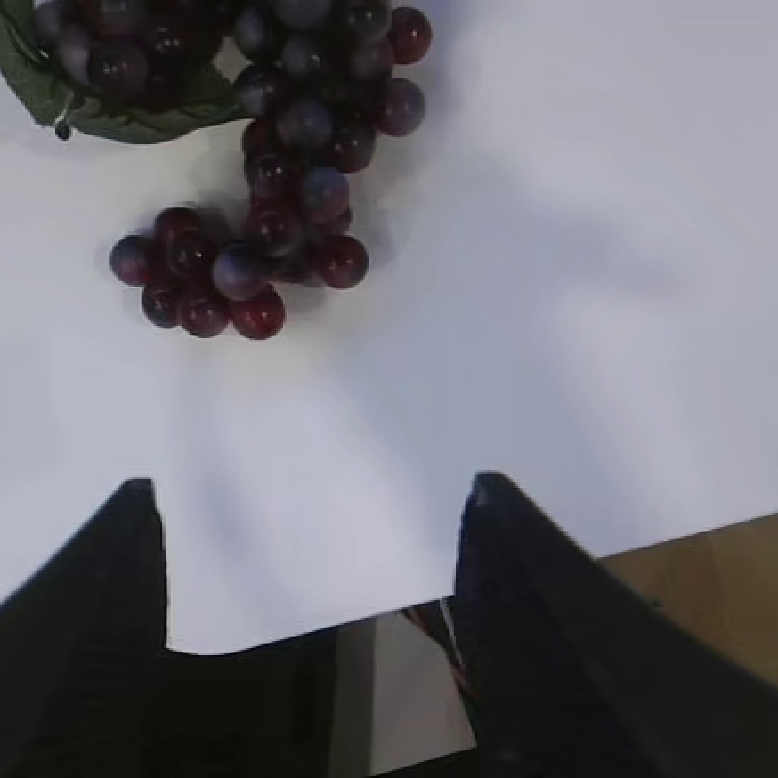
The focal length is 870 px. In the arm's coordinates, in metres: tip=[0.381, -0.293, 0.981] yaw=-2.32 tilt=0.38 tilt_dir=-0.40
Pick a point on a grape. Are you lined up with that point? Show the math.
Grape: at (251, 93)
Where the gripper would land: (370, 346)
Gap right in the image ≈ -0.038 m
Gap up in the image ≈ 0.088 m
Image right, in the arm's axes = (cos(yaw), sin(yaw)) = (cos(-2.32), sin(-2.32)) = (-0.681, -0.732)
Image up, in the arm's axes = (-sin(yaw), cos(yaw)) = (0.732, -0.681)
Move = gap right × image right + gap up × image up = -0.038 × (-0.681, -0.732) + 0.088 × (0.732, -0.681) = (0.090, -0.032) m
New position = tip + move = (0.381, -0.293) + (0.090, -0.032) = (0.471, -0.325) m
Length of the move = √(0.090² + (-0.032)²) = 0.096 m
Lined up (within 0.02 m)? 0.096 ≥ 0.02, so no
